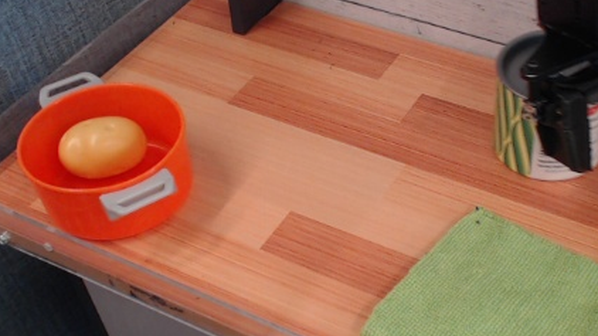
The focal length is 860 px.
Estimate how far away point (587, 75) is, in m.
0.42
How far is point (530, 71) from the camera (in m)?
0.40
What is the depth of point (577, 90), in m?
0.41
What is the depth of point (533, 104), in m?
0.41
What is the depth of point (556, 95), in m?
0.41
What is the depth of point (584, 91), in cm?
42.1
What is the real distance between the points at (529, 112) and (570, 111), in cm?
2.0
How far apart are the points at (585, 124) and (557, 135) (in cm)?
2.1
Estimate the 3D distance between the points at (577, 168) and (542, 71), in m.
0.06
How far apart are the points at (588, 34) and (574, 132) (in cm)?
4.7
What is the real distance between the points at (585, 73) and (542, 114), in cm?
3.4
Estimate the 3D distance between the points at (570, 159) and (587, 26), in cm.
6.6
